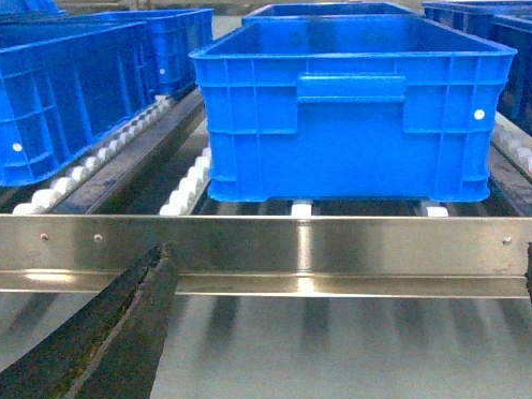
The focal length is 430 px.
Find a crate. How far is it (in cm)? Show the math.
Position in the image: (343, 107)
Edges: (207, 108), (494, 108)
Apparent size = 494 - 207 = 287 px
Actual size ≈ 28.9 cm
Depth = focal length × actual size / apparent size = 430 × 28.9 / 287 = 43.3 cm
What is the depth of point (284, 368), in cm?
69.1
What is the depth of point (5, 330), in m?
0.765
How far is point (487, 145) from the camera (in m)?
0.449
